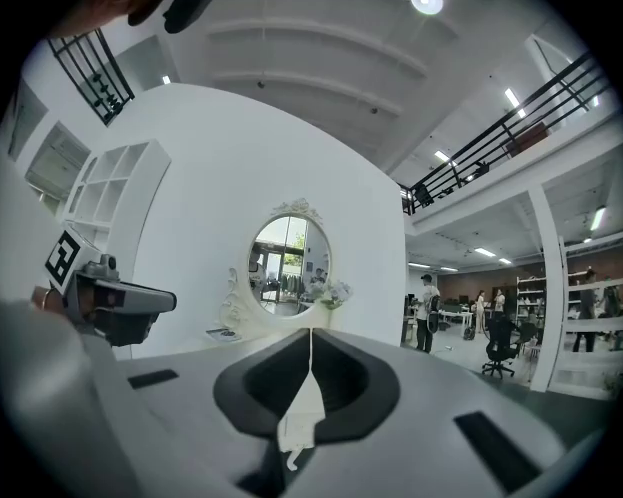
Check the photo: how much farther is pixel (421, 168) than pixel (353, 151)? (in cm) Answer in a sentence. Compared with pixel (353, 151), pixel (421, 168) is farther from the lens by 298.8 cm.
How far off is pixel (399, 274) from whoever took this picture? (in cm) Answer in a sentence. The camera is separated from pixel (399, 274) by 97.7 cm.
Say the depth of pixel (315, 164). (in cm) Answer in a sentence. The depth of pixel (315, 164) is 99.1 cm.
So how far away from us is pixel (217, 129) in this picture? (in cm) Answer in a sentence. Measured from the camera, pixel (217, 129) is 88.9 cm away.
